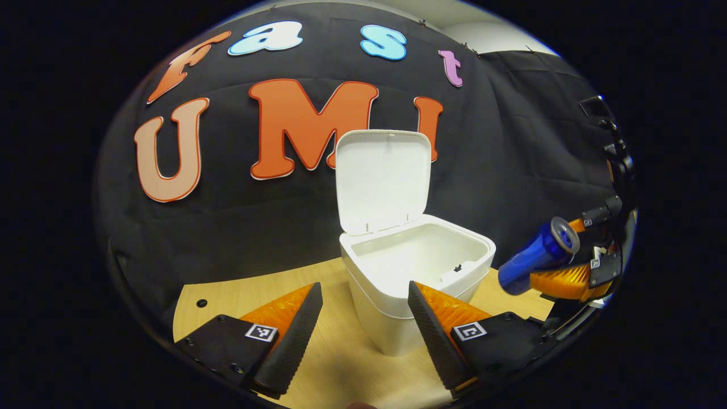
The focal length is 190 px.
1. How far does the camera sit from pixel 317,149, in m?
0.472 m
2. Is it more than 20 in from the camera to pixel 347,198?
No
